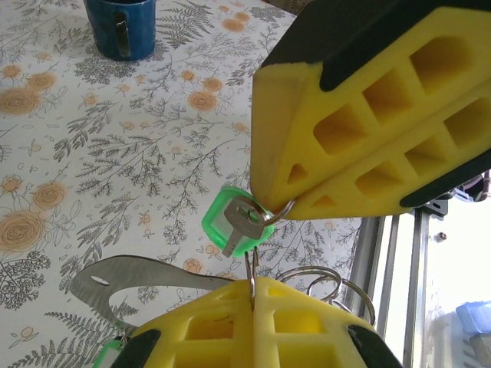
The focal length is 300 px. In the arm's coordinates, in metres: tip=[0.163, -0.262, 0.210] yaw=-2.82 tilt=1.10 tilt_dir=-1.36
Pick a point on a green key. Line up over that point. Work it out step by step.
Green key: at (219, 229)
Spot straight below the gripper: (205, 361)
Error right in the picture ~ -0.013 m (measured in the arm's xy plane; from this camera angle, the point appears right of the landing spot)
Error up in the picture ~ 0.019 m
Picture right, in the arm's axes = (cos(yaw), sin(yaw)) = (cos(-2.82), sin(-2.82)) = (-0.949, -0.316)
Picture up, in the arm's axes = (-sin(yaw), cos(yaw)) = (0.316, -0.949)
Move = error right * picture right + error up * picture up = -0.013 * (-0.949, -0.316) + 0.019 * (0.316, -0.949) = (0.018, -0.014) m
New position = tip + move = (0.163, -0.262) + (0.018, -0.014) = (0.181, -0.276) m
Distance to move = sqrt(0.018**2 + (-0.014)**2) = 0.023 m
Already lined up (within 0.02 m)? 0.023 >= 0.02, so no
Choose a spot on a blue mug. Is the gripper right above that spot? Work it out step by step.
Blue mug: at (123, 23)
Spot straight below the gripper: (205, 361)
Error right in the picture ~ -0.131 m
Error up in the picture ~ 0.338 m
Picture right, in the arm's axes = (cos(yaw), sin(yaw)) = (cos(-2.82), sin(-2.82)) = (-0.949, -0.316)
Picture up, in the arm's axes = (-sin(yaw), cos(yaw)) = (0.316, -0.949)
Move = error right * picture right + error up * picture up = -0.131 * (-0.949, -0.316) + 0.338 * (0.316, -0.949) = (0.231, -0.279) m
New position = tip + move = (0.163, -0.262) + (0.231, -0.279) = (0.394, -0.541) m
Distance to move = sqrt(0.231**2 + (-0.279)**2) = 0.362 m
Lined up (within 0.02 m)? 0.362 >= 0.02, so no
